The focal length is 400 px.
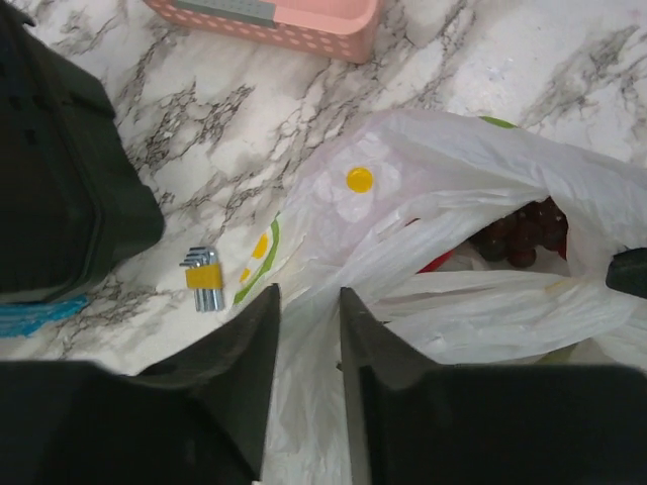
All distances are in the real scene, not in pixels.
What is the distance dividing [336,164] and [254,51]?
229mm

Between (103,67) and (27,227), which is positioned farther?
(103,67)

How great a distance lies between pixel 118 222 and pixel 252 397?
233 mm

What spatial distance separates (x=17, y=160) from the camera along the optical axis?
22.7 centimetres

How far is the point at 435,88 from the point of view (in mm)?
326

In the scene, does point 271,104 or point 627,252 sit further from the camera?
point 271,104

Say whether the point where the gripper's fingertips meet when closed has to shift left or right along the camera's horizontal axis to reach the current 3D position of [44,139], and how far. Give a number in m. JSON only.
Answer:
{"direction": "left", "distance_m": 0.173}

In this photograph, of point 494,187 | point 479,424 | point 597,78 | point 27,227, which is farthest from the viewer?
point 597,78

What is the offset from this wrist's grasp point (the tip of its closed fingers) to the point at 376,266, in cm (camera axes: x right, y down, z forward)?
(2.6, -1.1, 0.7)

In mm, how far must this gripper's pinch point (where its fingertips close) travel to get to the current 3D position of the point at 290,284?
36

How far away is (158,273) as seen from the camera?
0.372m

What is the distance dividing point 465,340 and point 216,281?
0.258 meters

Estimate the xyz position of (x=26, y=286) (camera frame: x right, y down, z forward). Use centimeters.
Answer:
(-18.0, 2.3, 23.5)

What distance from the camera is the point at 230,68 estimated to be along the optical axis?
0.354 m

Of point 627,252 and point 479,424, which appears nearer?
point 479,424

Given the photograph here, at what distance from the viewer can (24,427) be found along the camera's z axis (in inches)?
1.20

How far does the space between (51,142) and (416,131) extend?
0.233m

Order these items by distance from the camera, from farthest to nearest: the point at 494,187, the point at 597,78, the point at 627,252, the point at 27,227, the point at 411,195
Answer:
the point at 597,78 → the point at 27,227 → the point at 411,195 → the point at 494,187 → the point at 627,252

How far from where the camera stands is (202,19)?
326mm

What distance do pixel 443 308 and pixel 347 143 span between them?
0.083 m

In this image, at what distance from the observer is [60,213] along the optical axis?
0.239 m

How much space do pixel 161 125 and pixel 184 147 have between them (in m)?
0.031

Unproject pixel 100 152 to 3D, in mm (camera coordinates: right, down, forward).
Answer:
(-179, -76, 311)

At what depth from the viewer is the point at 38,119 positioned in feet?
0.821

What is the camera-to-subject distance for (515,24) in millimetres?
314

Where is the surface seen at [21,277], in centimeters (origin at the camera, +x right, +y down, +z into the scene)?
(-17.8, 1.8, 22.9)

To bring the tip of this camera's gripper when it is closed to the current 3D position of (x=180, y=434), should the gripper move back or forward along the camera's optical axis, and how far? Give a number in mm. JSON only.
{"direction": "back", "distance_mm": 95}
